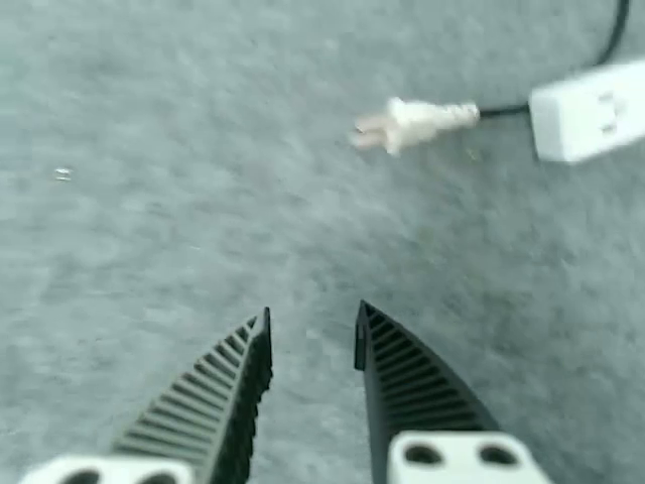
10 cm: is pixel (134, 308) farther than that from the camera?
Yes

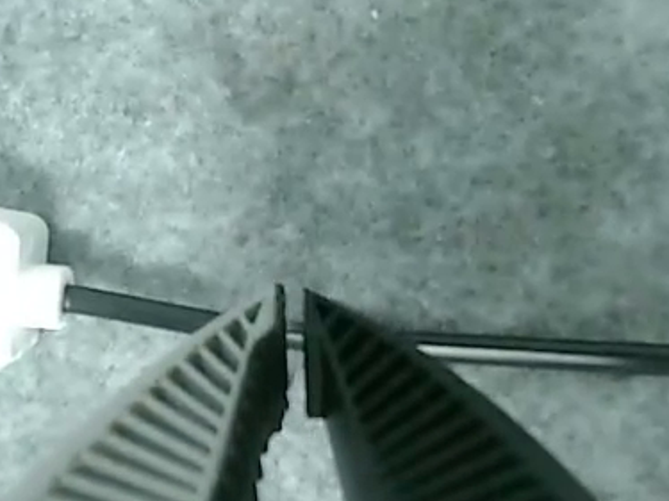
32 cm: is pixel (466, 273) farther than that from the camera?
No

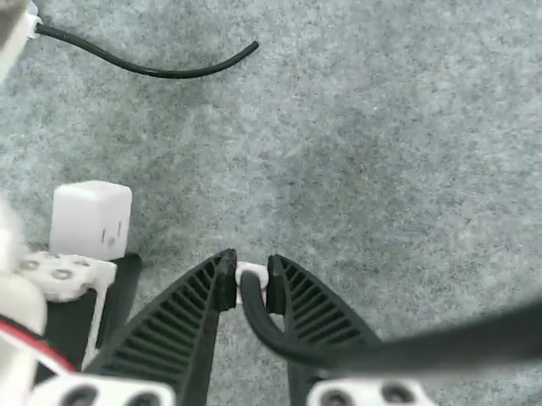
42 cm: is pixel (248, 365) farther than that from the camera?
No

